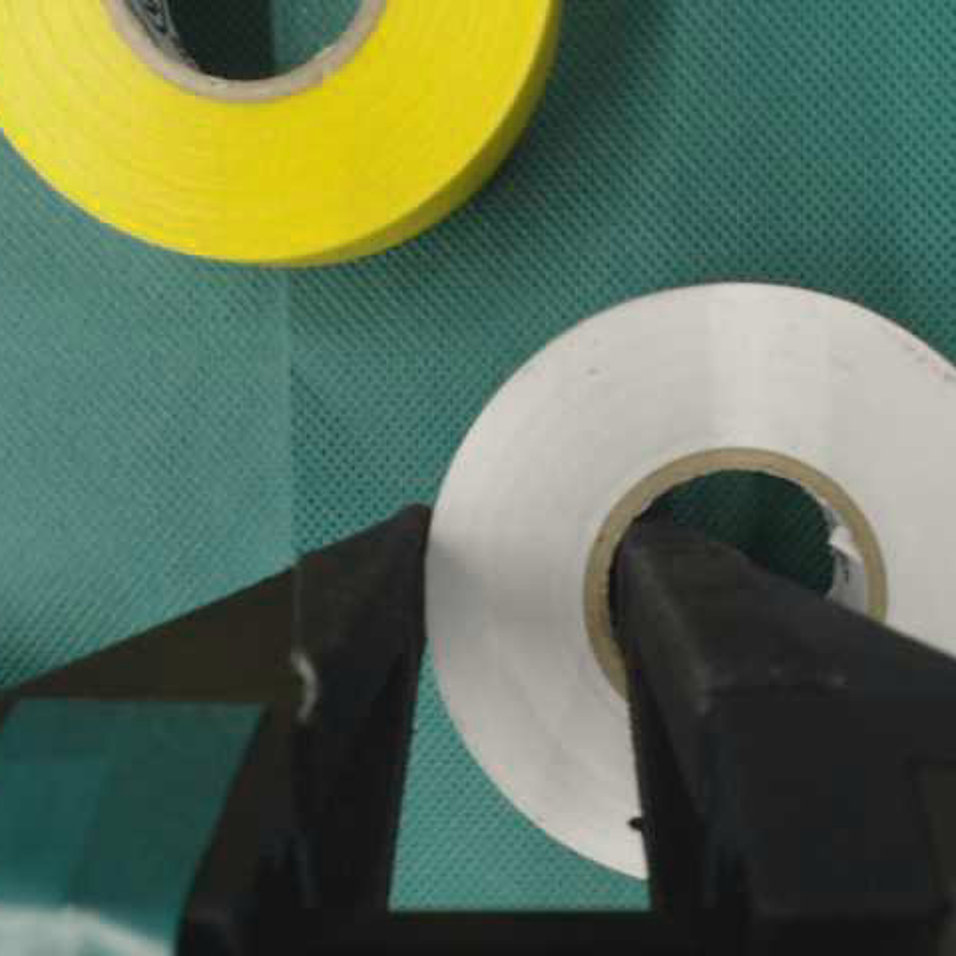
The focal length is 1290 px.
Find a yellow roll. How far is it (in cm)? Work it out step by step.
Location: (265, 140)
Edges: (2, 133), (520, 133)
Size in the image = 520 - 2 = 518 px
True size ~ 6.3 cm
Depth = focal length * true size / size in the image = 1290 * 6.3 / 518 = 15.7 cm
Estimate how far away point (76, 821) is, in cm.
7.8
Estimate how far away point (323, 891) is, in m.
0.114
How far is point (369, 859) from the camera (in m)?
0.121
